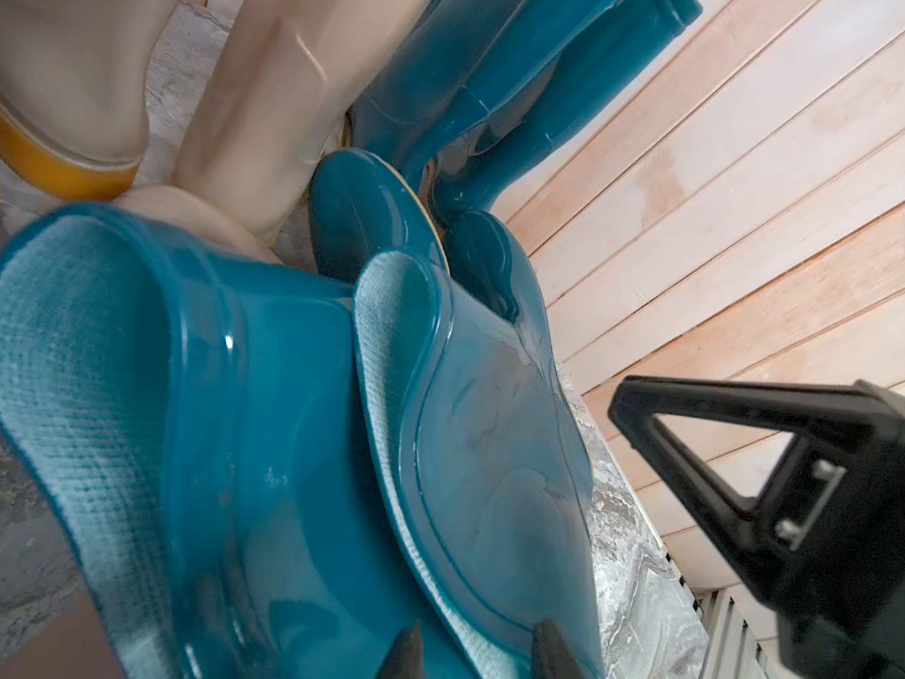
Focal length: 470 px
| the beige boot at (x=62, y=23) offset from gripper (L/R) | Left by 0.15m. |
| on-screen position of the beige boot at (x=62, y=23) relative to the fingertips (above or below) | Above. |
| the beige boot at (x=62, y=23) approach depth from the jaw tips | 0.15m. |
